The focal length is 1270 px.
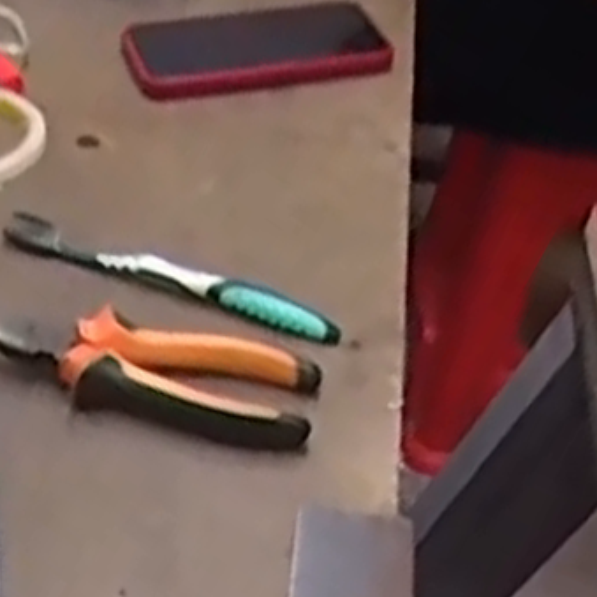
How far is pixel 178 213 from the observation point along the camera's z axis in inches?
27.81

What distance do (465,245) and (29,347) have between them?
97.4cm

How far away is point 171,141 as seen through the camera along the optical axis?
77.1 cm

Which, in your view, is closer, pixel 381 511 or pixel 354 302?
pixel 381 511

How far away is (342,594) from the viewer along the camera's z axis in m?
0.508

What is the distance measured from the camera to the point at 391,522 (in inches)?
21.02

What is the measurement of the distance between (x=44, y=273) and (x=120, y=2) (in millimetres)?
290

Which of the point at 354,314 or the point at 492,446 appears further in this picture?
the point at 492,446

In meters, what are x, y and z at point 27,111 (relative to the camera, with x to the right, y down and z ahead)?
(-0.162, -0.112, 0.759)

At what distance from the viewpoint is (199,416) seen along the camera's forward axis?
566 mm

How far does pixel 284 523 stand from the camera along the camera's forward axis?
1.773ft

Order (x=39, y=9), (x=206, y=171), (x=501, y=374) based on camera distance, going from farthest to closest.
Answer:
(x=501, y=374), (x=39, y=9), (x=206, y=171)

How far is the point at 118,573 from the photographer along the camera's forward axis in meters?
0.512

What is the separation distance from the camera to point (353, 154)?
0.783 metres

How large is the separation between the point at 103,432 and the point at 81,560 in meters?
0.074

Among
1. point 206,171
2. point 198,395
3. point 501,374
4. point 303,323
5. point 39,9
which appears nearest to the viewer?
point 198,395

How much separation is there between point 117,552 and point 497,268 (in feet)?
3.381

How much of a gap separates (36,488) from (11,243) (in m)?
0.179

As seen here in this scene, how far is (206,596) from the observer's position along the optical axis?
50.8 cm

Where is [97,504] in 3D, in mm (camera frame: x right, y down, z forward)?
(-86, 88, 535)

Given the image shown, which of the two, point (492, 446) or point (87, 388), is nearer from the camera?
point (87, 388)

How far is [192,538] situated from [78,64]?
400 mm

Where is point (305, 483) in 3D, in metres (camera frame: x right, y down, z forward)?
(0.003, 0.082, 0.563)
